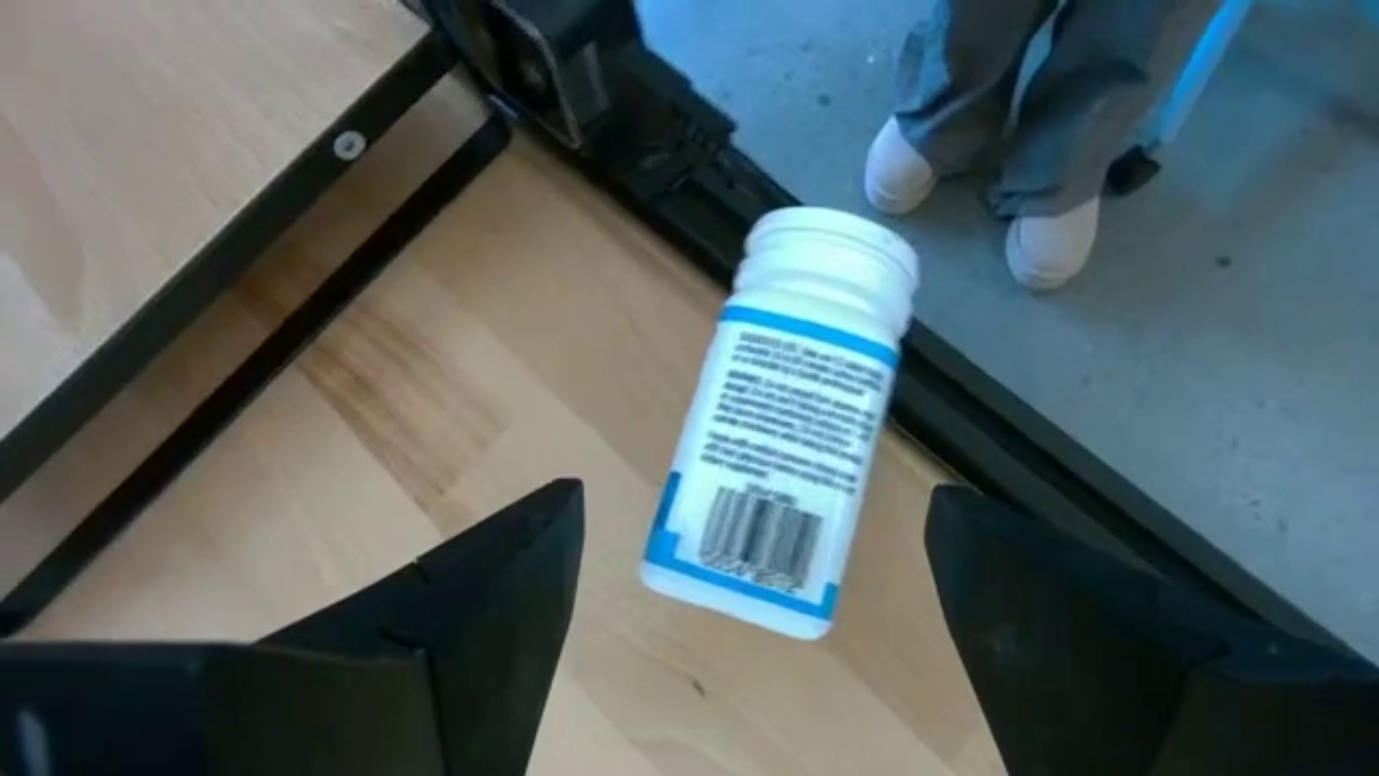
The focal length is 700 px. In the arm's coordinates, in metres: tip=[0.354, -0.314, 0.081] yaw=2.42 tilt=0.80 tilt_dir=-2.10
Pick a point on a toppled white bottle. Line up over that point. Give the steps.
Toppled white bottle: pixel (787, 423)
Where the gripper would land: (775, 549)
Gap right in the picture ≈ 0.004 m
Gap up in the picture ≈ 0.025 m
Picture right, in the arm's axes = (cos(yaw), sin(yaw)) = (cos(2.42), sin(2.42)) = (-0.751, 0.661)
Picture up, in the arm's axes = (-sin(yaw), cos(yaw)) = (-0.661, -0.751)
Move = gap right × picture right + gap up × picture up = 0.004 × (-0.751, 0.661) + 0.025 × (-0.661, -0.751) = (-0.020, -0.016) m
New position = tip + move = (0.354, -0.314) + (-0.020, -0.016) = (0.334, -0.330) m
Length of the move = √((-0.020)² + (-0.016)²) = 0.026 m
Lined up to begin with (within 0.02 m)? 0.026 ≥ 0.02, so no
